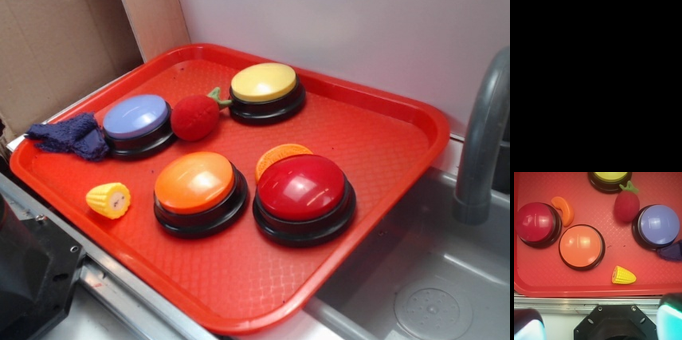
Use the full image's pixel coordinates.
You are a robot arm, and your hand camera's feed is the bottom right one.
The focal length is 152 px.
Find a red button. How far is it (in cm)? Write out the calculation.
Location: (535, 221)
Edge pixels: (515, 222), (561, 227)
Apparent size = sqrt((561 - 515)**2 + (227 - 222)**2) = 46 px
Actual size ~ 8.1 cm
Depth = focal length * actual size / apparent size = 152 * 8.1 / 46 = 26.8 cm
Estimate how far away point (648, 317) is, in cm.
27.0
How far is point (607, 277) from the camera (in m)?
0.29
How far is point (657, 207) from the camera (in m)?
0.26
